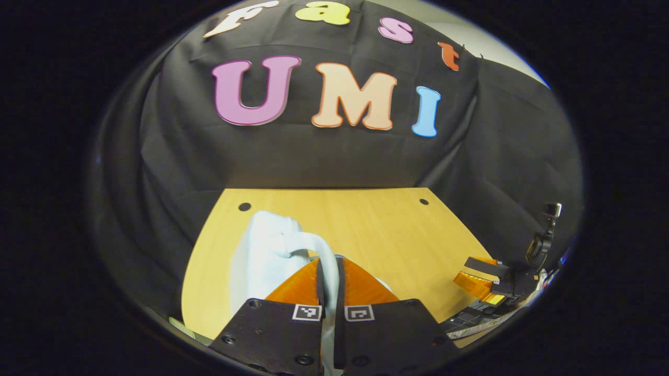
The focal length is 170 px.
**Question:** Which is the far one, point <404, 98> or point <288, 92>? Reply in plain English.
**Answer:** Point <404, 98> sits farther back.

**Question:** Which one is more in the foreground, point <196, 245> or point <228, 278>? Reply in plain English.
**Answer:** Point <228, 278> is closest.

**Question:** Point <315, 274> — depth (inches)? Reply in plain English.
**Answer:** I'd estimate 4.1 inches.

**Question:** What's the spatial distance between point <196, 245> and point <228, 278> (inches)? Reply in plain English.
**Answer:** Approximately 7.4 inches.

**Question:** Which is closer: point <363, 286>, point <283, 115>? Reply in plain English.
**Answer:** Looks like point <363, 286>.

